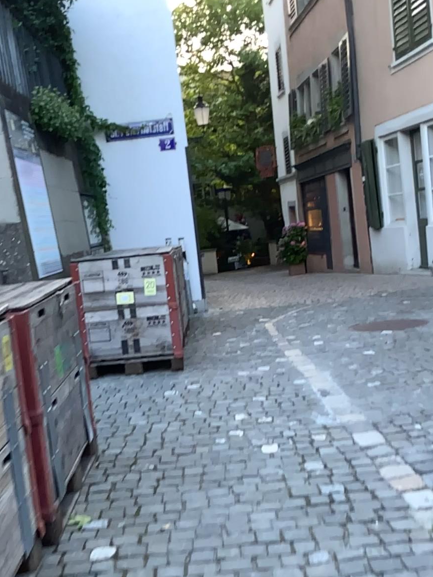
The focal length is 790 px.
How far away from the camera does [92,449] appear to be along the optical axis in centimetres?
418

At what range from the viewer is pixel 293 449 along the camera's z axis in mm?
3952

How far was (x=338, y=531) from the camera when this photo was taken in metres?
2.92

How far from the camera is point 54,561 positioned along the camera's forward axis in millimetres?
2867

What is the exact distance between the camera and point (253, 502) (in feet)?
10.8

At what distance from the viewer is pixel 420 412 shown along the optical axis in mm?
4355

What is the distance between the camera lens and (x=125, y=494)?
11.6ft

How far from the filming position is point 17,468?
2739 mm
